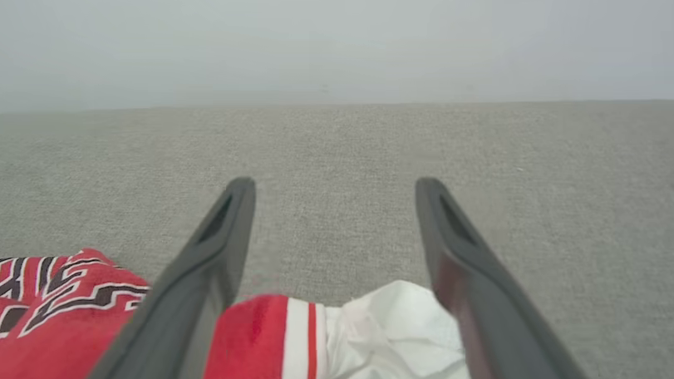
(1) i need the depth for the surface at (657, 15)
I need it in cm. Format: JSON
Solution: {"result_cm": 45.0}
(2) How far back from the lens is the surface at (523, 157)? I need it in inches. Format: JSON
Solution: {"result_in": 12.1}
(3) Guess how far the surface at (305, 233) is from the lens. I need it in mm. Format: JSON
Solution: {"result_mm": 262}
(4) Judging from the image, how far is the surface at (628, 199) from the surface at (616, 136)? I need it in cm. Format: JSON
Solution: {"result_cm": 8.4}
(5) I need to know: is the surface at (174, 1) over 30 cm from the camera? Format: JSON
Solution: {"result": true}
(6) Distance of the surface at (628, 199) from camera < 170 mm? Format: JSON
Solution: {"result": false}
